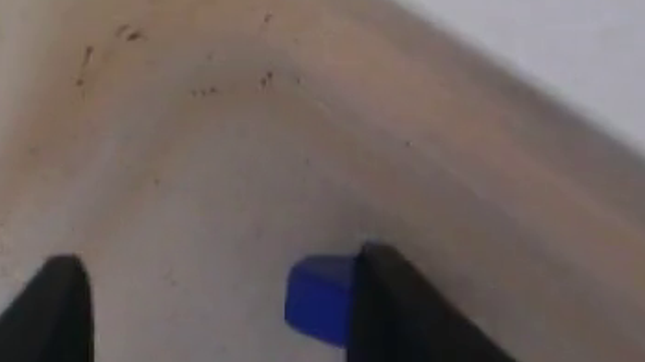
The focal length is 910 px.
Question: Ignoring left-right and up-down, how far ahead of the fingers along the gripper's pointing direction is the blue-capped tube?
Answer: 9.4 cm

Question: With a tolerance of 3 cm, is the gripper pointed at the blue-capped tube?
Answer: No

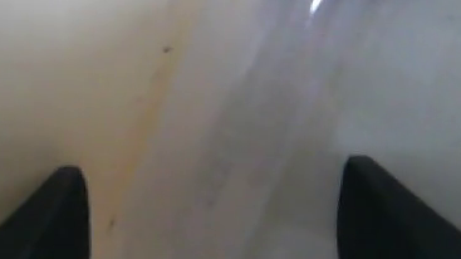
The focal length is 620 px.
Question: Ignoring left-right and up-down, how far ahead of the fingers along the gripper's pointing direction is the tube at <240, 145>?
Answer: 1.5 cm

